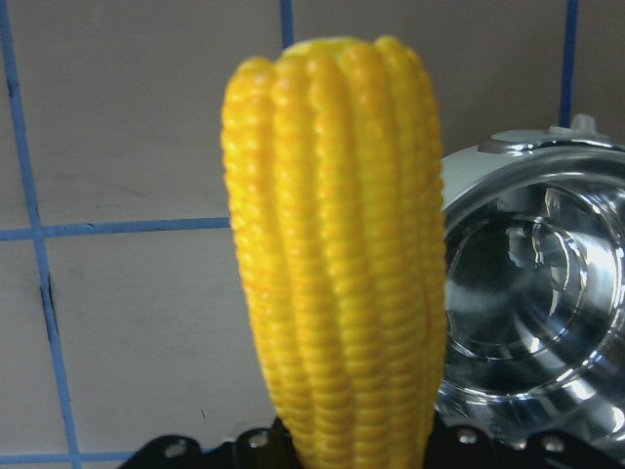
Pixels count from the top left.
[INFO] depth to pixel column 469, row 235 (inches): 15
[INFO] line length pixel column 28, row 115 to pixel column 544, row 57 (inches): 18
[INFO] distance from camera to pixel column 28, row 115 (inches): 15
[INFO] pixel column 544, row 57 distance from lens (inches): 15
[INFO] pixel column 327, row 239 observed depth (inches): 3
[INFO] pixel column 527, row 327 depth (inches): 16
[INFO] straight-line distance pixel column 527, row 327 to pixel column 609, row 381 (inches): 3
